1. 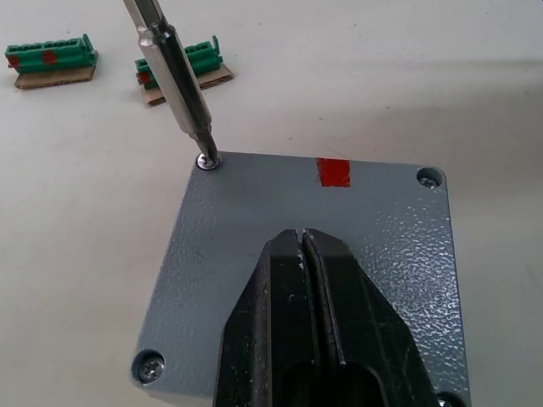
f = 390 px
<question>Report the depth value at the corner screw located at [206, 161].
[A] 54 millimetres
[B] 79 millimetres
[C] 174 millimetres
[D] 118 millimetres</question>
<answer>D</answer>
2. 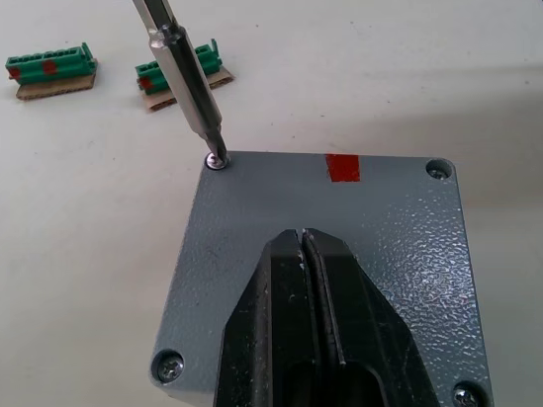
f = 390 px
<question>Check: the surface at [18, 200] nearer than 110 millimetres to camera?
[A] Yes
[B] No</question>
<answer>B</answer>
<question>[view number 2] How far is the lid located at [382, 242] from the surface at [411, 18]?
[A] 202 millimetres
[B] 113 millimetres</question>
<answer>A</answer>
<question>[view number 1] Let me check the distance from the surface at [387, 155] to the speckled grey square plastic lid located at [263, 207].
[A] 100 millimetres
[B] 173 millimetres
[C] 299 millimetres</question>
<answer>A</answer>
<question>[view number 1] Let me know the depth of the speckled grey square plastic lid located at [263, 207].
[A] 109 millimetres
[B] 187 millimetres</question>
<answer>A</answer>
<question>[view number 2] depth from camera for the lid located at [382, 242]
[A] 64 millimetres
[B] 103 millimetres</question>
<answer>B</answer>
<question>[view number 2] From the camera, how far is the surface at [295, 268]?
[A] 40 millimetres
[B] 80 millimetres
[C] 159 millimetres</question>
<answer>B</answer>
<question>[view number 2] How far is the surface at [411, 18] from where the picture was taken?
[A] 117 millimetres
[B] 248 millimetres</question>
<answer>B</answer>
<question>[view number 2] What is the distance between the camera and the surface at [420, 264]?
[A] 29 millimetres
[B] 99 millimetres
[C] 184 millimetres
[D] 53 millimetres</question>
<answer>B</answer>
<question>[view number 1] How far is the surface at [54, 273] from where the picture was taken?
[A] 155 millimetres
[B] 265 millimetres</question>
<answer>A</answer>
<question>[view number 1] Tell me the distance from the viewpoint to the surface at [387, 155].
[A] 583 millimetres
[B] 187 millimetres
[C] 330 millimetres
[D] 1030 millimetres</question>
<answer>B</answer>
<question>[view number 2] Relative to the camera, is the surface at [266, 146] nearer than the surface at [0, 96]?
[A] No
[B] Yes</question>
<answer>B</answer>
